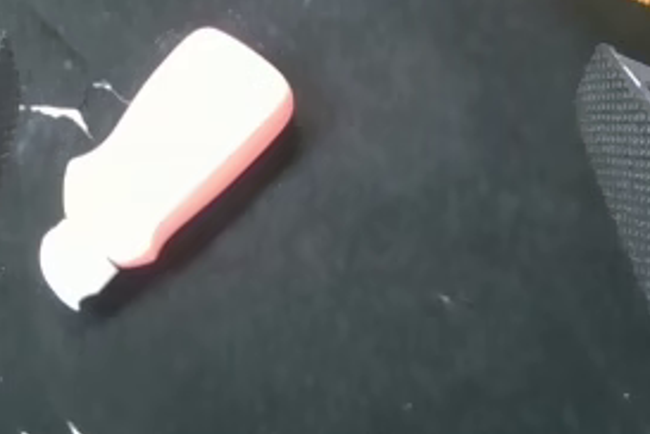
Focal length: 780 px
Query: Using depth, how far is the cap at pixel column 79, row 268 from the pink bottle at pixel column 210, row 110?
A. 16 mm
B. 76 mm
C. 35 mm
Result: B.
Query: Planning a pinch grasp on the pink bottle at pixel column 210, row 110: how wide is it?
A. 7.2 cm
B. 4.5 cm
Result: B.
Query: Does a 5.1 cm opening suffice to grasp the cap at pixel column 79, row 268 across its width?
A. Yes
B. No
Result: A.
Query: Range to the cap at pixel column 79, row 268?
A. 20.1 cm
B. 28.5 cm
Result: B.
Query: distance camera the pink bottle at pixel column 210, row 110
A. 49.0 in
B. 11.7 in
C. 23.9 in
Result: B.
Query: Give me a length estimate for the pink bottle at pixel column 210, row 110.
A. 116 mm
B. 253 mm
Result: A.
